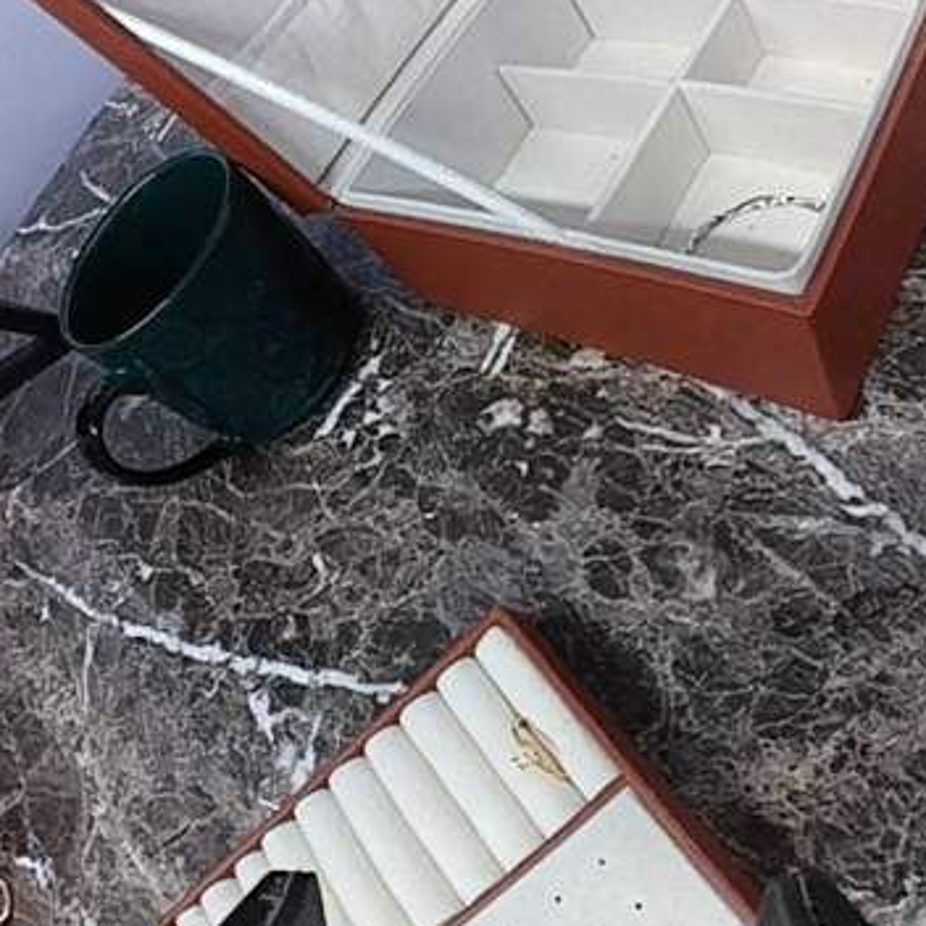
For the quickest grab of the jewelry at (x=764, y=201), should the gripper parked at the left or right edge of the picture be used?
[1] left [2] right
2
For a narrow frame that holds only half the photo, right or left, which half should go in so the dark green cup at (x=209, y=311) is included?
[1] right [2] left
2
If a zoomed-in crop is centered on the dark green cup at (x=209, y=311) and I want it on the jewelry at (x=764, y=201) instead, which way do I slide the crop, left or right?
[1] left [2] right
2
